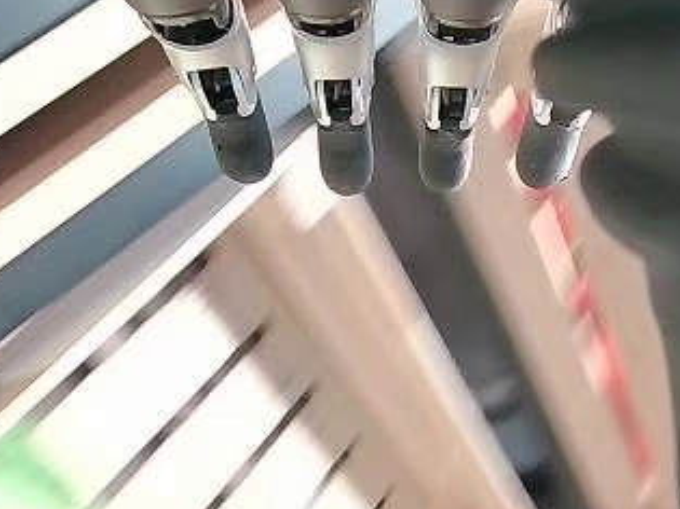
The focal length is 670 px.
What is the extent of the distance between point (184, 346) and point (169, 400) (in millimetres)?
39

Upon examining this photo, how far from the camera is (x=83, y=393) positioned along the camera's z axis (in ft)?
1.423

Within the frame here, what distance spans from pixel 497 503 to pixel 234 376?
0.234 metres

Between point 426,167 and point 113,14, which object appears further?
point 113,14

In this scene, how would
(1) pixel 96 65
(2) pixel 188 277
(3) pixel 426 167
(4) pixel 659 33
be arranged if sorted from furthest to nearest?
(2) pixel 188 277 → (1) pixel 96 65 → (3) pixel 426 167 → (4) pixel 659 33

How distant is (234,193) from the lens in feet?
1.052

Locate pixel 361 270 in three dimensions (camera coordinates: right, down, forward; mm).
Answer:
(13, 11, 412)

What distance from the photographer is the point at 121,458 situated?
453mm

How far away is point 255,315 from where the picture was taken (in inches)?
19.94

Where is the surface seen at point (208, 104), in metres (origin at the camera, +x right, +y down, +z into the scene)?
(-0.028, -0.032, 0.155)

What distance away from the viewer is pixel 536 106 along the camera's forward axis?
0.143m

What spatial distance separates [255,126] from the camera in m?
0.163

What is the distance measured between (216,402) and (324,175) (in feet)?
1.141

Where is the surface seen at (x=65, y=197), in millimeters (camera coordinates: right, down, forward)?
(-99, -19, 260)

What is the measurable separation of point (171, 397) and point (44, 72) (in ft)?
0.945

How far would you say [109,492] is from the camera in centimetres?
44.9

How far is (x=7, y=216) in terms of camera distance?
25.3cm

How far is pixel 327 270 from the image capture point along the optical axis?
0.446 meters

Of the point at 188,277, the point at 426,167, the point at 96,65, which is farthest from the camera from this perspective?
the point at 188,277

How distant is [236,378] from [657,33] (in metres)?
0.476

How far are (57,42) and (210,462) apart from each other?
0.341m

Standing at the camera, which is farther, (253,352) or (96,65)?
(253,352)

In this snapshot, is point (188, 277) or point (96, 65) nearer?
point (96, 65)
